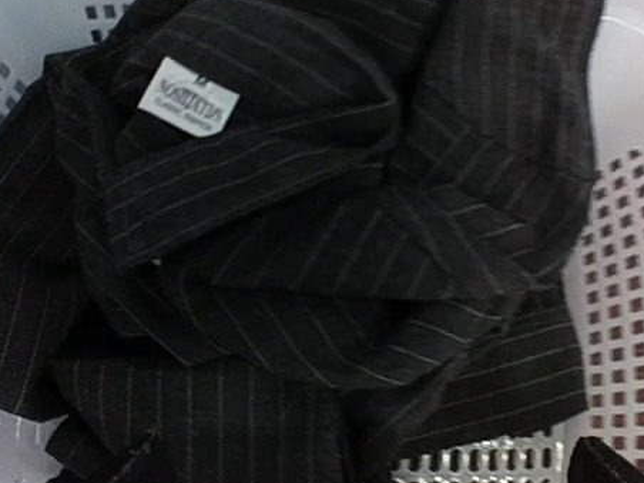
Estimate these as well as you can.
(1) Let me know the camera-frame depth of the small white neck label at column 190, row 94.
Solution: It's roughly 6.6 in from the lens.
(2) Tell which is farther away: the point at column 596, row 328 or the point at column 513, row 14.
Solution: I think the point at column 596, row 328.
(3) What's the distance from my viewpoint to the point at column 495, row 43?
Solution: Around 6.7 in.
